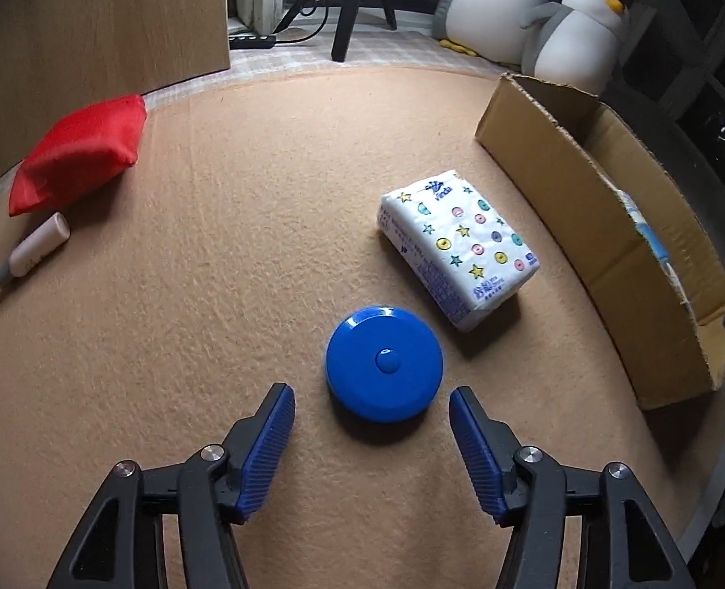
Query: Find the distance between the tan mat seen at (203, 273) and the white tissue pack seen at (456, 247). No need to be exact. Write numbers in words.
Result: twelve centimetres
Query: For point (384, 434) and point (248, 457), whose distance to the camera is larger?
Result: point (384, 434)
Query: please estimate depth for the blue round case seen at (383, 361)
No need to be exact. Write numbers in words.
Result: twelve centimetres
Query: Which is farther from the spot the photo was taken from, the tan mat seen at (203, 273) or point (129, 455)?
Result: the tan mat seen at (203, 273)
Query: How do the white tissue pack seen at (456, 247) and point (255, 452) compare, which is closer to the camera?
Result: point (255, 452)
